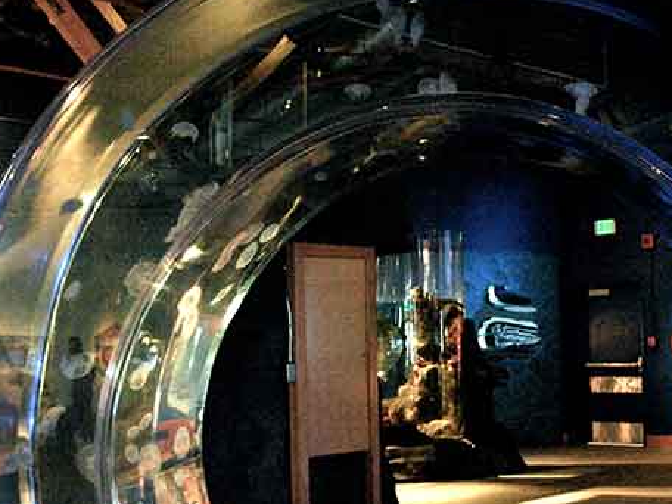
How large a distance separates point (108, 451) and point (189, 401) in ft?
2.52

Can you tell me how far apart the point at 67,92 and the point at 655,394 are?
40.8 ft

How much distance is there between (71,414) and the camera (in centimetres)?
388

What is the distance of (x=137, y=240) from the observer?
405 cm

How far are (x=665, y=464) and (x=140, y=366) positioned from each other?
9.30 metres

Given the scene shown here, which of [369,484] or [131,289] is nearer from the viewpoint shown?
[131,289]

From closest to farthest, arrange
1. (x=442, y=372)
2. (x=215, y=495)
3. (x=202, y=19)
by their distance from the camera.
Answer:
(x=202, y=19)
(x=215, y=495)
(x=442, y=372)

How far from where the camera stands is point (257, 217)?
482 cm

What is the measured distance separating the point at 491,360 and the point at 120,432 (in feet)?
38.5

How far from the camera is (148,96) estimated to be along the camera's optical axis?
12.5ft

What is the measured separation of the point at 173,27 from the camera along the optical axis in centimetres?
370

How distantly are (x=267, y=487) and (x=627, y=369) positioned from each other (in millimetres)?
8697

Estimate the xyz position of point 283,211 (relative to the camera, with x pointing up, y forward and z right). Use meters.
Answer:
(0.17, 5.03, -0.22)

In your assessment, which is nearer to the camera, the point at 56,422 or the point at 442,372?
the point at 56,422

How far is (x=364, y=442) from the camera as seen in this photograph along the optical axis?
8343mm

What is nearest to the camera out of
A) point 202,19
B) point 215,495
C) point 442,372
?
point 202,19

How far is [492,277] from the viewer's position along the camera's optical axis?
15.5 meters

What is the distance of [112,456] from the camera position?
4.01 m

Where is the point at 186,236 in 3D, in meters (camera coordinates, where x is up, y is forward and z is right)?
(0.05, 4.22, -0.53)

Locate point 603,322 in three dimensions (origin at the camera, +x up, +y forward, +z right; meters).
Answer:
(-0.96, 15.63, 3.70)

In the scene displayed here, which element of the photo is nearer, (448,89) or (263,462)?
(448,89)

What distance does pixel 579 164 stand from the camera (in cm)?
440

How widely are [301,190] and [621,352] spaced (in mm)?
11266
